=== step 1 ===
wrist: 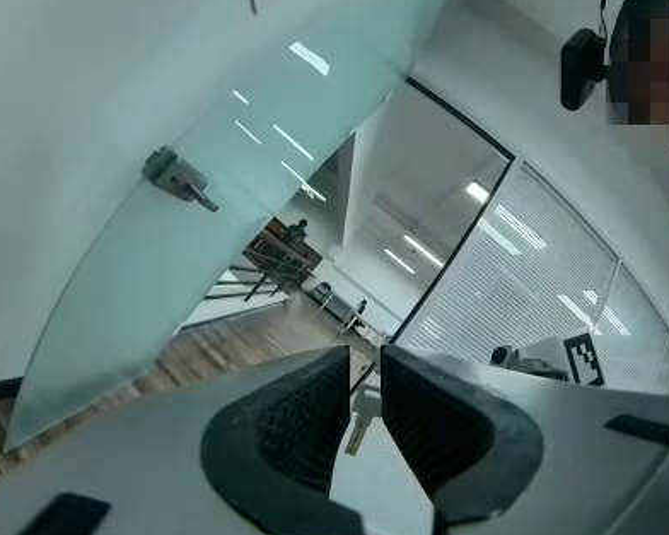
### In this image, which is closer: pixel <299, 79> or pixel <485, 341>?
Pixel <299, 79> is closer to the camera.

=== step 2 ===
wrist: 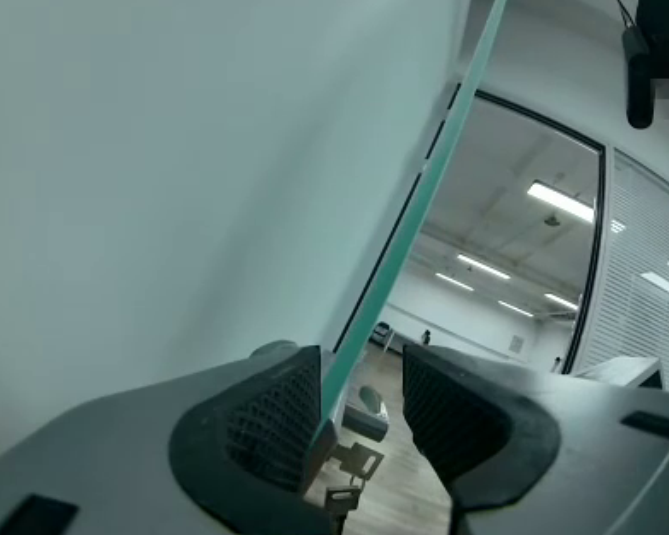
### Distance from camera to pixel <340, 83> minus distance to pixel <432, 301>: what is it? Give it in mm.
That's about -4873 millimeters.

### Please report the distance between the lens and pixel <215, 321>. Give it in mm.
Somewhere near 299 millimeters.

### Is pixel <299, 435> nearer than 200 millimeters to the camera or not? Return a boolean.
true

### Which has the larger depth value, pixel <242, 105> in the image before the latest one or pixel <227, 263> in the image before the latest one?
pixel <227, 263> in the image before the latest one

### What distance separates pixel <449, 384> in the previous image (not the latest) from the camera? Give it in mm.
Somewhere near 73 millimeters.

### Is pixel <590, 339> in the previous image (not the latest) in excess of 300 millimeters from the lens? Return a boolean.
false

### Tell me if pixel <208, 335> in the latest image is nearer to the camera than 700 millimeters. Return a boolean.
true

